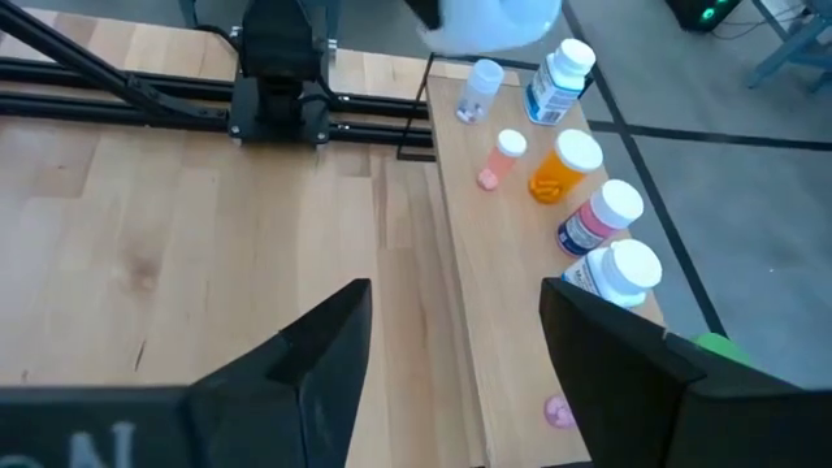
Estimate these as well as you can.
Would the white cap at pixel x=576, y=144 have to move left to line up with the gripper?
Yes
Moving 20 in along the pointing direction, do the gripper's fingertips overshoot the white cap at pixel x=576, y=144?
Yes
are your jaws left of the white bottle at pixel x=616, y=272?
Yes
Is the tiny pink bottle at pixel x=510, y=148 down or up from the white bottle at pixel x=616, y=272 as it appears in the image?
Up
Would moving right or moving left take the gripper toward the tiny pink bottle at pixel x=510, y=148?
Right
